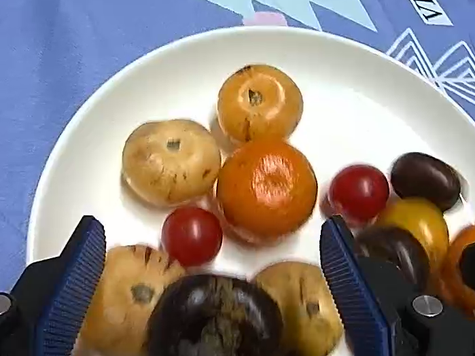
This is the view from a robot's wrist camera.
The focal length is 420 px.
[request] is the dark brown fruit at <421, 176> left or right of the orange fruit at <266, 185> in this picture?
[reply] right
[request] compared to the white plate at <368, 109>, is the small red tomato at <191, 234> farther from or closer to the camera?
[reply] closer
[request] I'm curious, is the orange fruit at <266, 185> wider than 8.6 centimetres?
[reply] nope
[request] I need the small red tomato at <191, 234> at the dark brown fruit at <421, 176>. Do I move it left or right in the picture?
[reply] right
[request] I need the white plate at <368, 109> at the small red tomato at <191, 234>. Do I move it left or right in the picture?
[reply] left
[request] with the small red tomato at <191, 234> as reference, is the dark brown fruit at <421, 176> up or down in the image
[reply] up
